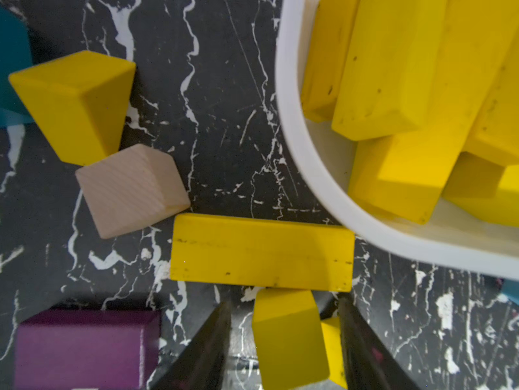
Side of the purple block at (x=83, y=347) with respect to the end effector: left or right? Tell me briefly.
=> Left, no doubt.
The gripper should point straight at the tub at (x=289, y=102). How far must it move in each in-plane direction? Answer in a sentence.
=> 0cm right and 8cm up should do it.
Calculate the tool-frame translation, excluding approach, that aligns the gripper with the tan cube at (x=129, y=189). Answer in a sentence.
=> Move the gripper 6cm left and 5cm up.
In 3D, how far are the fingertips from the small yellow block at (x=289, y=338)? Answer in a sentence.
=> I'd put it at 1cm.
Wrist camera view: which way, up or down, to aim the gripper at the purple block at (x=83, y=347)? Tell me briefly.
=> Needs to go down.
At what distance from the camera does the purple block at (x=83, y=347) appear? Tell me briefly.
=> Maybe 10cm.
